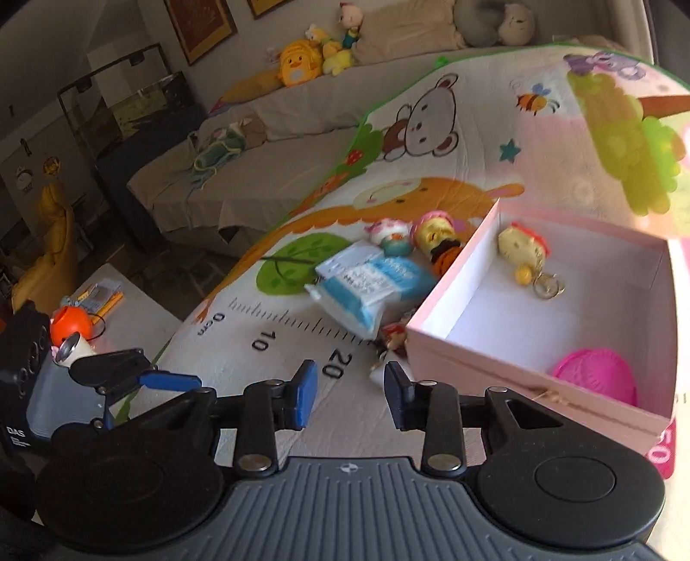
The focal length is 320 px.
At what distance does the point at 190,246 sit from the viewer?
1.57 m

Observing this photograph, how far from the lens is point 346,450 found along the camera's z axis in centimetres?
23.5

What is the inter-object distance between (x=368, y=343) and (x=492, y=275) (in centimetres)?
15.0

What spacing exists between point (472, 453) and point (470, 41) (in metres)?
1.27

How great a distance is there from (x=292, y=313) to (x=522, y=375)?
27.4 cm

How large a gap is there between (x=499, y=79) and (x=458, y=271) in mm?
484

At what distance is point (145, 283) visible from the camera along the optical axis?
1.59 meters

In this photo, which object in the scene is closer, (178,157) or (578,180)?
(578,180)

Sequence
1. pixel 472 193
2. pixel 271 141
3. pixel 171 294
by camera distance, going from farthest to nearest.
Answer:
1. pixel 271 141
2. pixel 171 294
3. pixel 472 193

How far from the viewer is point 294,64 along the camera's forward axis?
1.37 metres

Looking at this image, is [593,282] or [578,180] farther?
[578,180]

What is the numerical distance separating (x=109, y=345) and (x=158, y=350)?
25.2 cm

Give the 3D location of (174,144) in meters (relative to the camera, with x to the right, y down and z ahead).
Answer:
(-1.333, -1.118, 2.002)

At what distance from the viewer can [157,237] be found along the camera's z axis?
2045 mm

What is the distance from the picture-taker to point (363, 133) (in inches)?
33.05

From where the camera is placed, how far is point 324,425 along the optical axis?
0.847 feet

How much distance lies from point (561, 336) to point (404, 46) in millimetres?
1227

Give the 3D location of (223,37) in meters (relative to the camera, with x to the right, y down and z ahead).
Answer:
(-0.853, -1.717, 1.545)

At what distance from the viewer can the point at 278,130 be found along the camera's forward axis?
1588 mm

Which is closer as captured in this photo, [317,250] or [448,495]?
[448,495]

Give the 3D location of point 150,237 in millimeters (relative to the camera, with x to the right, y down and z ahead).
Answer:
(-1474, -402, 2037)

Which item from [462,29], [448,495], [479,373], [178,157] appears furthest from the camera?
[178,157]

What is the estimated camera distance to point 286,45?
140.9 cm
